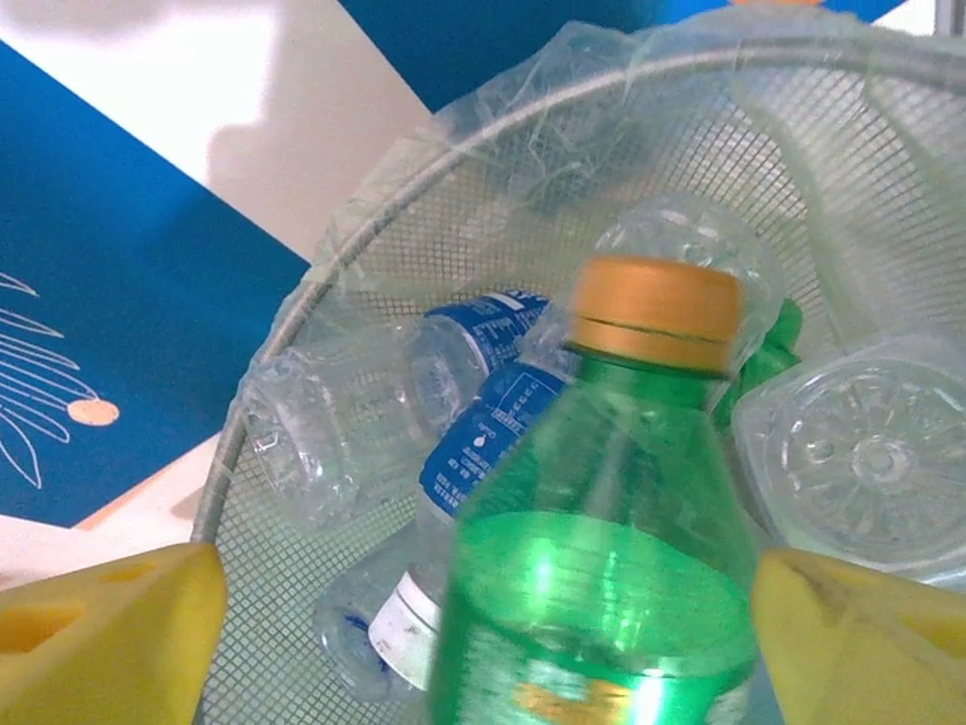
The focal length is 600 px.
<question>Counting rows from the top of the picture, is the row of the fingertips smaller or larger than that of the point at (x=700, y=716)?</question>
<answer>The row number is smaller for the fingertips.</answer>
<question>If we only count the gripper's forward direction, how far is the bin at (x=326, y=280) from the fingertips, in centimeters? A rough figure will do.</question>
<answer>Looks like 15 centimeters.</answer>
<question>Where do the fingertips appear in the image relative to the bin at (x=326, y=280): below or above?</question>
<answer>In the image, the fingertips are below the bin at (x=326, y=280).</answer>
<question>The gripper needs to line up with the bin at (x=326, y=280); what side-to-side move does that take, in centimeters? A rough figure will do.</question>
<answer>Roughly 6 centimeters left for the bin at (x=326, y=280).</answer>
